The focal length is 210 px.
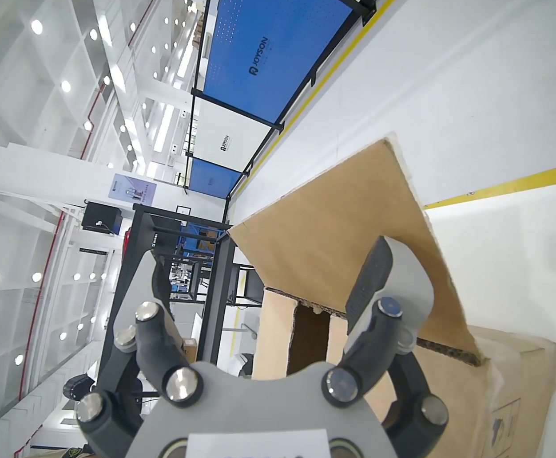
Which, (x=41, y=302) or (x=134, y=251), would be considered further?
(x=41, y=302)

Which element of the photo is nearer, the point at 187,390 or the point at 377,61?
the point at 187,390

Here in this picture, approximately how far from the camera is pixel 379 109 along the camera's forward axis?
1.224m

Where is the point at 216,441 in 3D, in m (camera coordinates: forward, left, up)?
(0.048, 0.015, -0.051)

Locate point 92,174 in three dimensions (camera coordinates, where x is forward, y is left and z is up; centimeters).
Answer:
(286.4, 265.5, 77.0)

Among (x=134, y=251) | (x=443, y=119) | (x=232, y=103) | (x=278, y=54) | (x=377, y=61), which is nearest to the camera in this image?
(x=134, y=251)

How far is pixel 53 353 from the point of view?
439.3cm

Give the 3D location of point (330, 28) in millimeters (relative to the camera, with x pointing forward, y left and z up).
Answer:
(1631, -427, 1632)

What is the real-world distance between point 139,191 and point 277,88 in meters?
2.413

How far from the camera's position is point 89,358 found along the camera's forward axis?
467.6 centimetres

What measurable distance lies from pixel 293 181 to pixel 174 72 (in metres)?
5.413

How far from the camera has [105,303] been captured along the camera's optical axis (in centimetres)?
486.8

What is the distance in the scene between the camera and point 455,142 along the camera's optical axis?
2.690 ft

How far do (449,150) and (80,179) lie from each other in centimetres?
403.3

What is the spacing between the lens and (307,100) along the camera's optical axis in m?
2.092

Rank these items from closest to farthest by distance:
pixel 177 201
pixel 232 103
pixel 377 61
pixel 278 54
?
pixel 377 61
pixel 278 54
pixel 232 103
pixel 177 201

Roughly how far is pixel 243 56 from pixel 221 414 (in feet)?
8.028

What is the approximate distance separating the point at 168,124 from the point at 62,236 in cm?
350.5

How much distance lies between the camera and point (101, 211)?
282.3 centimetres

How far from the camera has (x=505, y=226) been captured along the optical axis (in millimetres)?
212

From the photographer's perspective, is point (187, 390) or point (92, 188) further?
point (92, 188)

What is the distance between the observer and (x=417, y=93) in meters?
1.010

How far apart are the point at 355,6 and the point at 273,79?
0.905 metres
